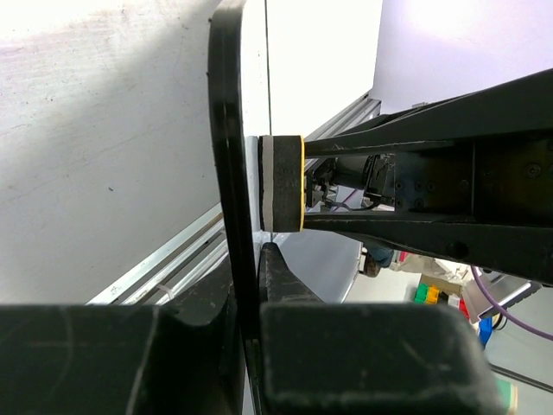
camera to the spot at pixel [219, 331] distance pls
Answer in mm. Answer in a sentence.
It's 62 mm away.
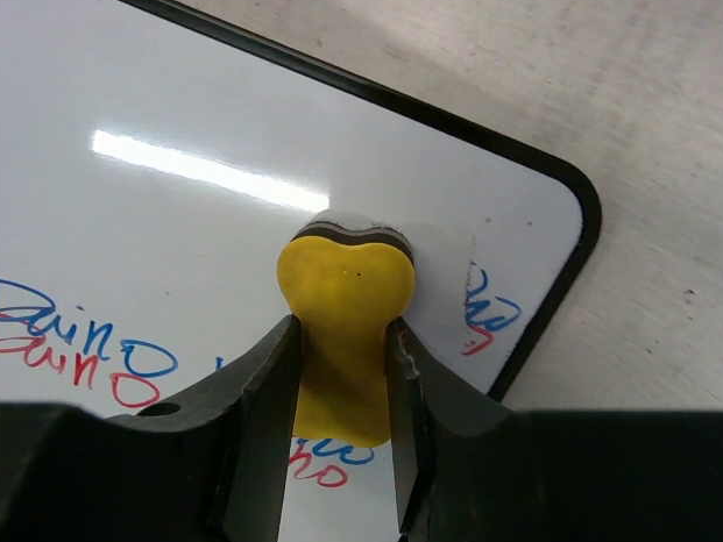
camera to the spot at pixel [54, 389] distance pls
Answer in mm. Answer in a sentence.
It's 187 mm away.
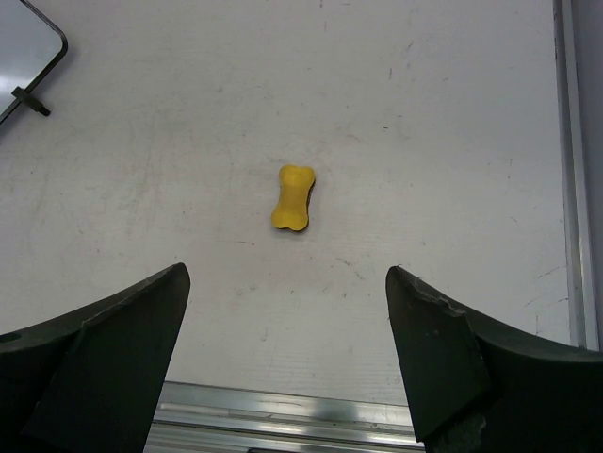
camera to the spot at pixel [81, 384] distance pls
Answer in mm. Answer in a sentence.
It's 78 mm away.
